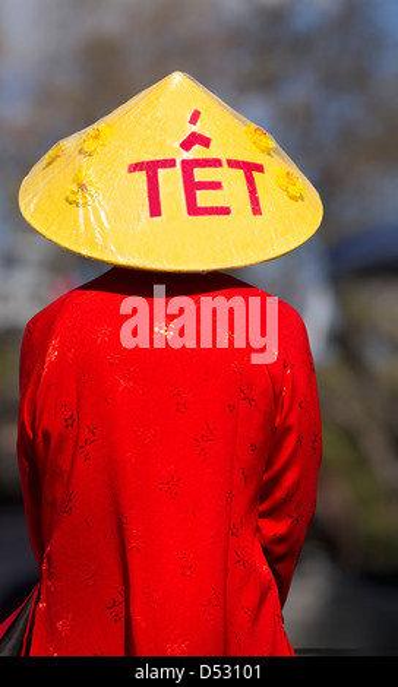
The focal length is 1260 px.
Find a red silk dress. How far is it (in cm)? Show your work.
Position in the image: (164, 475)
Edges: (147, 274), (176, 654)
Size in pixels = sqrt((176 - 147)**2 + (654 - 274)**2) = 381 px
Physical size ~ 52.1 cm
Distance from the camera = focal length * physical size / size in pixels = 1260 * 52.1 / 381 = 172.3 cm
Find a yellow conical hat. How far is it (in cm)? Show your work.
Position in the image: (171, 186)
Edges: (22, 183), (315, 192)
Size in pixels = sqrt((315 - 22)**2 + (192 - 183)**2) = 293 px
Physical size ~ 40.3 cm
Distance from the camera = focal length * physical size / size in pixels = 1260 * 40.3 / 293 = 173.3 cm
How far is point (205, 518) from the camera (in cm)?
171.3
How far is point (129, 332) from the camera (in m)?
1.70
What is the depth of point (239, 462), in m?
1.74
